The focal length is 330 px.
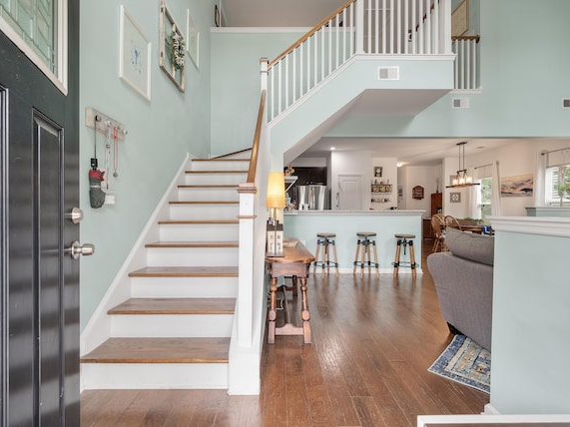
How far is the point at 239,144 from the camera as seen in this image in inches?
233

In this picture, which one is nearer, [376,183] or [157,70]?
[157,70]

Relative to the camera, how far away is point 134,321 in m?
2.32

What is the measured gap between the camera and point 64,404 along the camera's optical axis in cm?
92

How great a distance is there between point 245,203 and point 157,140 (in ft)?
5.70

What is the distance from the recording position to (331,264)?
5.98 meters

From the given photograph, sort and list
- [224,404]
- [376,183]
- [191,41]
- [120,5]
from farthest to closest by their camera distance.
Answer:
1. [376,183]
2. [191,41]
3. [120,5]
4. [224,404]

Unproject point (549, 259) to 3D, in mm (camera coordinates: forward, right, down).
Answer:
(1461, 1175, 206)

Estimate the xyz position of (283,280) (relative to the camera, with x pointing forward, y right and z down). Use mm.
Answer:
(4809, -29, 988)

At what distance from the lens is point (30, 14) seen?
2.58ft

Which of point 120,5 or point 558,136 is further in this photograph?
point 558,136

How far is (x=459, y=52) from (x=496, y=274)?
5460mm

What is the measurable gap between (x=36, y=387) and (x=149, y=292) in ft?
6.34

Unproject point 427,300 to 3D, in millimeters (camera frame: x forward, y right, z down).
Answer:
(4188, 1821, 1113)

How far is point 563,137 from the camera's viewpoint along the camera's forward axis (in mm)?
5698

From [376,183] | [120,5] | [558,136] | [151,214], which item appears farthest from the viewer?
[376,183]

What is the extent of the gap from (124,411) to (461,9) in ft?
26.2

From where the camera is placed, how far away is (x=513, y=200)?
323 inches

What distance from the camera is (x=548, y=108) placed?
5661 mm

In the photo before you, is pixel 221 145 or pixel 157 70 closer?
pixel 157 70

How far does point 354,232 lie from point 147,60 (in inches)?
172

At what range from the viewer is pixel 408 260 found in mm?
6065

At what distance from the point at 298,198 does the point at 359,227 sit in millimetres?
1947
